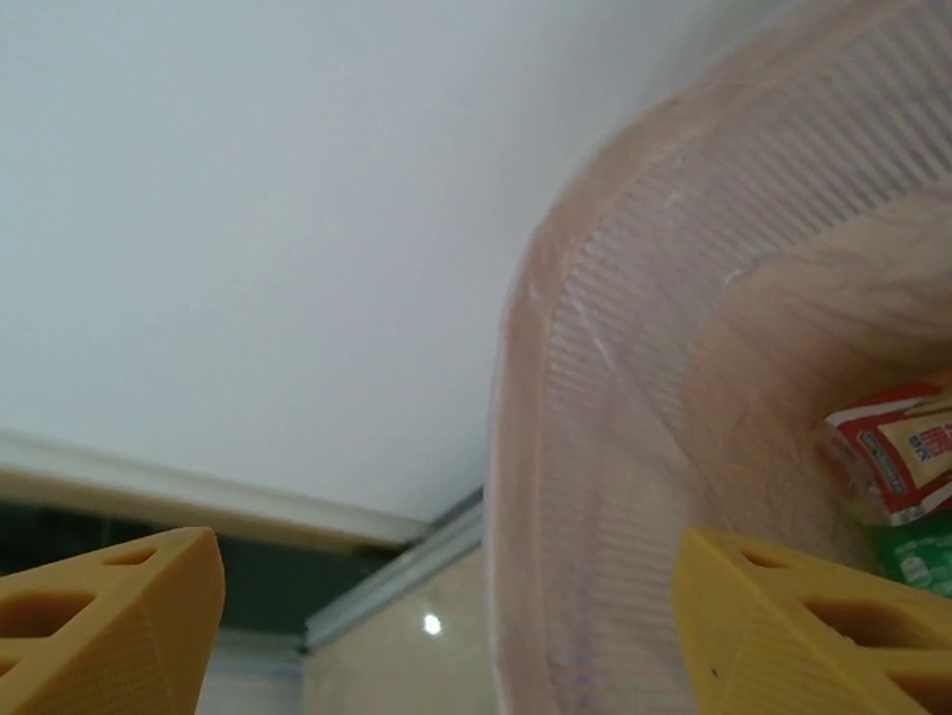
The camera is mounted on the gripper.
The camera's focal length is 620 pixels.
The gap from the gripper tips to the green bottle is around 328 mm.
